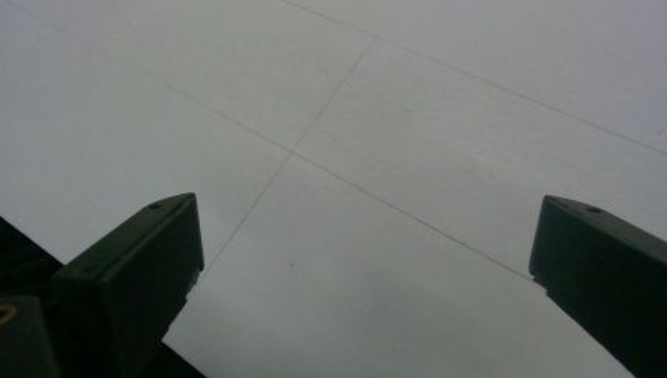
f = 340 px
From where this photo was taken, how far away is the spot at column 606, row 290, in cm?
7.0 cm or so.
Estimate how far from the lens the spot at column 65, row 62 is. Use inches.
It's roughly 8.7 in from the lens.
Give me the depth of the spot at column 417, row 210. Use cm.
It's roughly 17.1 cm from the lens.
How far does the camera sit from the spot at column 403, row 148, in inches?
Looks like 7.2 in.
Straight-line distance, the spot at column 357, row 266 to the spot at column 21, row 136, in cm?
It comes to 21.1 cm.
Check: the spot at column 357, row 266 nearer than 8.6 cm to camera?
Nope.
